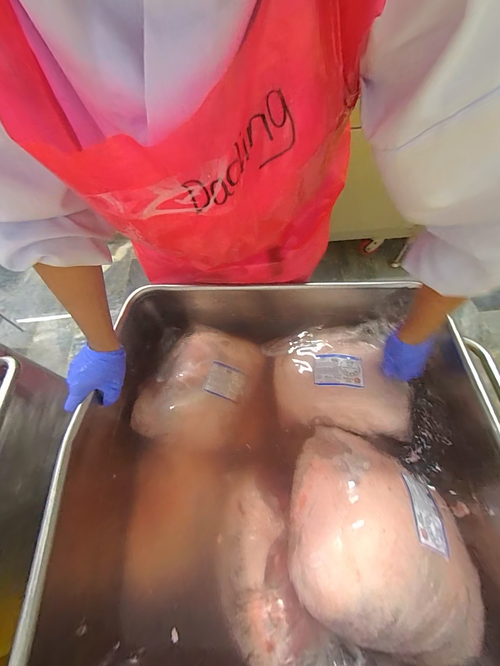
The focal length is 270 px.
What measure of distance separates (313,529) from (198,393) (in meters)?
0.334

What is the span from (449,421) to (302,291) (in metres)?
0.432

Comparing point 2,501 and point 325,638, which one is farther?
point 2,501

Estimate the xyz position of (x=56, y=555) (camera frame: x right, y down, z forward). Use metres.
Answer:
(-0.281, 0.322, 0.384)

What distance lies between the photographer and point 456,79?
0.411 ft

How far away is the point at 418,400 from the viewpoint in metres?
0.570

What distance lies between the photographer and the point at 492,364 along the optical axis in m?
0.528

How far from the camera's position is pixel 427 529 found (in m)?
0.417

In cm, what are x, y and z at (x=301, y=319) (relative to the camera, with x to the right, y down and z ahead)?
(14.0, -3.7, 72.6)

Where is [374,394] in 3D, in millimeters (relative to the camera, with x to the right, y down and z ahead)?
(264, 132, 563)

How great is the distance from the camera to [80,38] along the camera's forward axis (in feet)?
0.431

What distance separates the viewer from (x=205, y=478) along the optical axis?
583mm

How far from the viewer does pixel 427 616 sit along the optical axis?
368 mm

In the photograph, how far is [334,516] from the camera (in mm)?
413

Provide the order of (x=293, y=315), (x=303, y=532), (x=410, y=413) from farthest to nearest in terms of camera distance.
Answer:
(x=293, y=315)
(x=410, y=413)
(x=303, y=532)

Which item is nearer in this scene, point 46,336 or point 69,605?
point 69,605

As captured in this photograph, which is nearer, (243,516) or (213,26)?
(213,26)

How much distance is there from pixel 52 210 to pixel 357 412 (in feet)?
1.908

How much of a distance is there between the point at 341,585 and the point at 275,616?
138 millimetres

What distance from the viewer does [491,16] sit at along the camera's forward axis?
0.343ft

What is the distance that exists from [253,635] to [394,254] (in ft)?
5.433

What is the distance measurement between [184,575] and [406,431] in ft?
1.672

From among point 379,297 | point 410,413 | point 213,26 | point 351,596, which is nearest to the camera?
point 213,26
